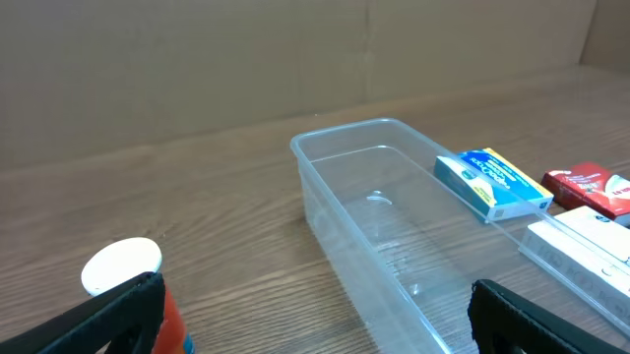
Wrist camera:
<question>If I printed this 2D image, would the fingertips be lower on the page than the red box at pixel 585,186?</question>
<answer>yes</answer>
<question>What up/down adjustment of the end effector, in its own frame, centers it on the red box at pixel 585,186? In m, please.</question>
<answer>down 0.096 metres</answer>
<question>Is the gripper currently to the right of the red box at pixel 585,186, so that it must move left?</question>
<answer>no</answer>
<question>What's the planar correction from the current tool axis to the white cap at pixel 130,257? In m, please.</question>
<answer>left 0.090 metres and down 0.031 metres</answer>
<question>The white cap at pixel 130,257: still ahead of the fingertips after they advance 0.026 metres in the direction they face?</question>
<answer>yes</answer>
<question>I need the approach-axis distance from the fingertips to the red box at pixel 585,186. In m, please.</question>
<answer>0.252 metres</answer>
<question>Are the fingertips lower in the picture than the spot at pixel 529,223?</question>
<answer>yes</answer>
